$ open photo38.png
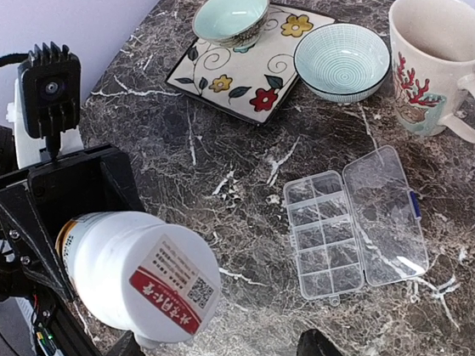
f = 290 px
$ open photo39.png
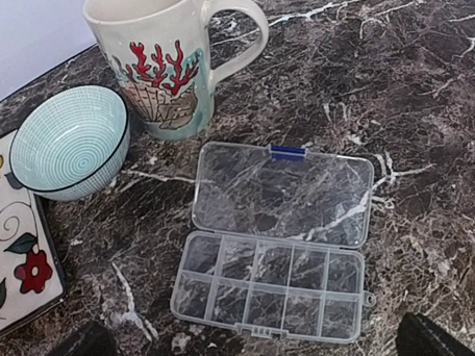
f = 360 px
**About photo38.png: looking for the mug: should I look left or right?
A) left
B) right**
B

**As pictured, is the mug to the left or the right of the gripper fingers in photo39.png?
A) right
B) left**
B

